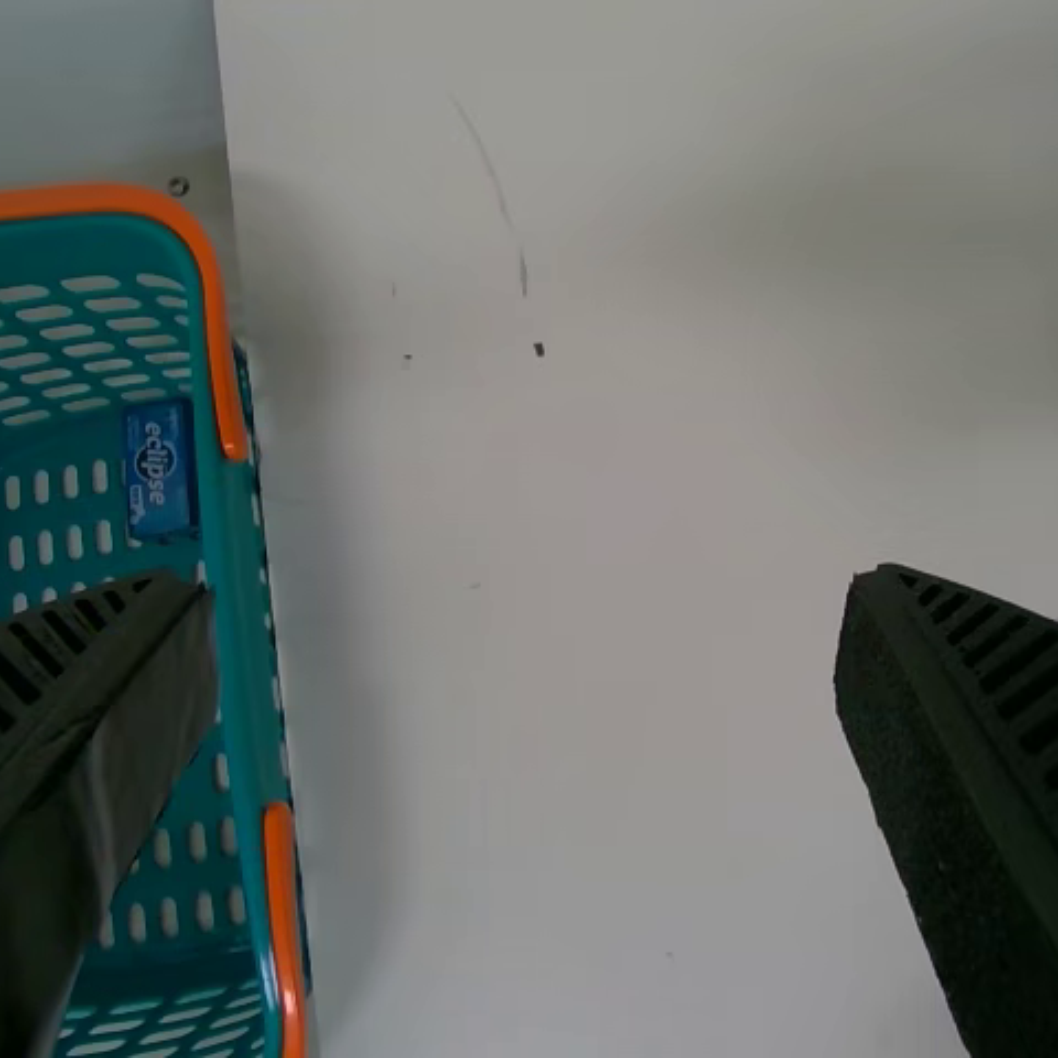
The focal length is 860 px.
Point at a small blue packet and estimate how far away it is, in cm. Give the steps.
Pixel: (162, 468)
Edges: (156, 403), (164, 539)
Size in pixels = √((164 - 156)² + (539 - 403)²) = 136 px
Physical size ≈ 8.0 cm
Depth = focal length · physical size / size in pixels = 860 · 8.0 / 136 = 50.6 cm
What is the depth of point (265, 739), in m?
0.306
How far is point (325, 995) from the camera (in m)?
0.335
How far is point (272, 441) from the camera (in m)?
0.373
